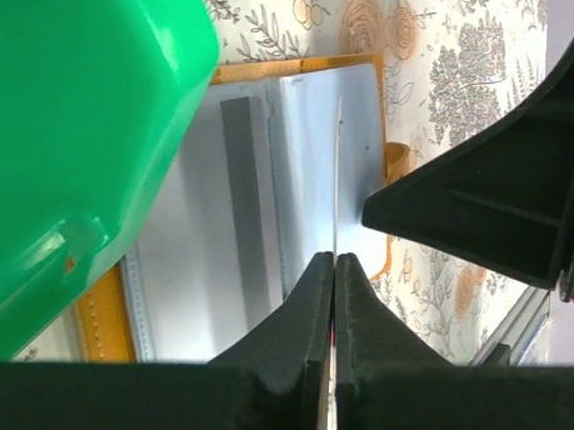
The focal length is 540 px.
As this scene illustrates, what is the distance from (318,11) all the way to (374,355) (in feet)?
0.540

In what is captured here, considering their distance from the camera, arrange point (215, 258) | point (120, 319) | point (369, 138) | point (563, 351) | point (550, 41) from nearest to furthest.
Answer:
point (120, 319), point (215, 258), point (369, 138), point (550, 41), point (563, 351)

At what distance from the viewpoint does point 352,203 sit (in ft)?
0.737

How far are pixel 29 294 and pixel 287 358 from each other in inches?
1.61

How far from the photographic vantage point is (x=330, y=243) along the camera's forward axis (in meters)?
0.215

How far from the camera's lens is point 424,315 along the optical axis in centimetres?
32.7

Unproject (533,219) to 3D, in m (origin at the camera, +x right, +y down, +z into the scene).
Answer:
(0.087, 0.002, 0.182)

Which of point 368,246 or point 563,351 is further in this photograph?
point 563,351

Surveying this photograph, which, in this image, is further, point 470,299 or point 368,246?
point 470,299

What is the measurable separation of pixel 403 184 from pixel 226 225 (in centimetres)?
8.0

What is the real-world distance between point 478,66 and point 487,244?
0.206 m

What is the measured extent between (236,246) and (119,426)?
0.140 metres

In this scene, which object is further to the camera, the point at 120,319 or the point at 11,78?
the point at 120,319

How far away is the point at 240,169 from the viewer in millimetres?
170

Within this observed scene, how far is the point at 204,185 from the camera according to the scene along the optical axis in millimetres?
159

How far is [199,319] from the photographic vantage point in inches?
6.43

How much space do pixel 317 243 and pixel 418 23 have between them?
0.485ft

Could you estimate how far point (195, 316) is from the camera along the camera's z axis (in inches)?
6.38

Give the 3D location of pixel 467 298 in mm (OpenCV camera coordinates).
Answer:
(134, 62, 388)

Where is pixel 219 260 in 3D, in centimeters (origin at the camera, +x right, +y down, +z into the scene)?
(-2.0, 1.4, 16.7)

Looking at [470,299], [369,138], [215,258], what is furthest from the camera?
[470,299]

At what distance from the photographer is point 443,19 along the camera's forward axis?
306 millimetres

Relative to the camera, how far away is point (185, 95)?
62 millimetres
